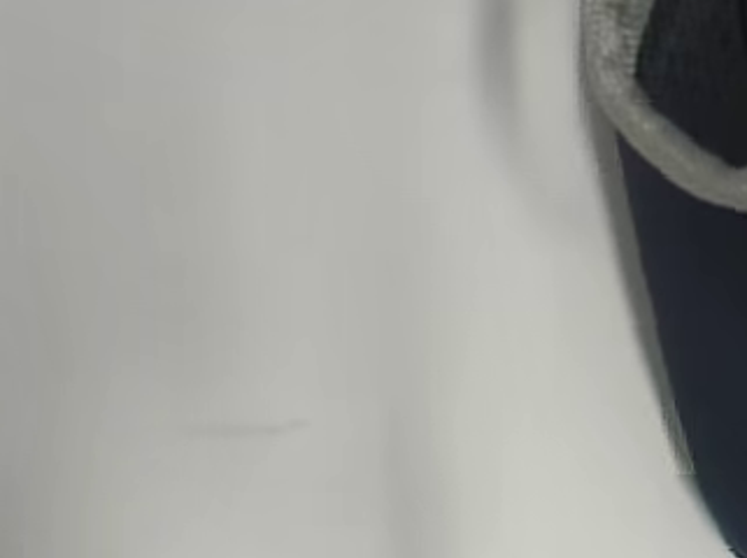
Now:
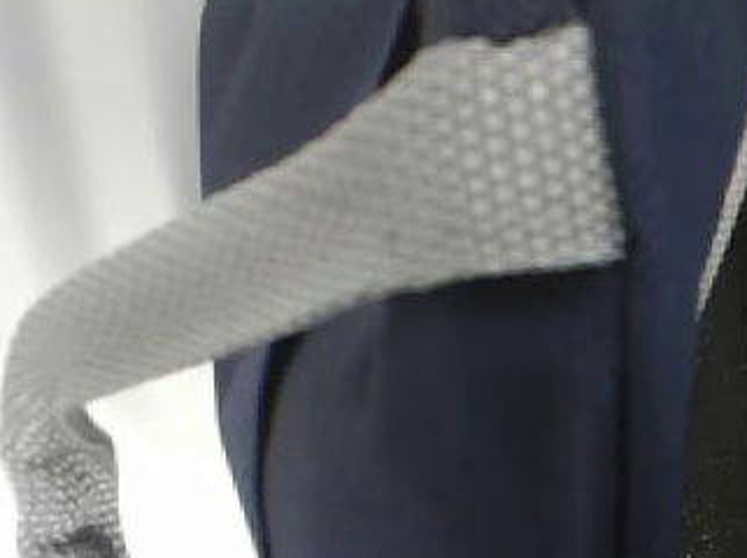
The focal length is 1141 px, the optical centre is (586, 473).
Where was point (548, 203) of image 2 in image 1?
out of view
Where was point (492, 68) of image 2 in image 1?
out of view
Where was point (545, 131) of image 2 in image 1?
out of view
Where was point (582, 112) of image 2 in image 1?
out of view
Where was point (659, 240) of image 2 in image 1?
out of view
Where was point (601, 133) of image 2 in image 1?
out of view
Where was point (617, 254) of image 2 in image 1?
out of view
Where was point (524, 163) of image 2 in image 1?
out of view
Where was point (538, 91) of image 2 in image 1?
out of view
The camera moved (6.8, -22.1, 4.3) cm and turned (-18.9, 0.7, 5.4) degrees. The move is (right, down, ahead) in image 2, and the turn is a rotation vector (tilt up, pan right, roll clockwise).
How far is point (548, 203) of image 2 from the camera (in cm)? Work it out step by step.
Match in image 1: out of view, so can't triangulate
Estimated depth ≈ 9.2 cm
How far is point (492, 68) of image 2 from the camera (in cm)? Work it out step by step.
Match in image 1: out of view, so can't triangulate
Estimated depth ≈ 9.0 cm
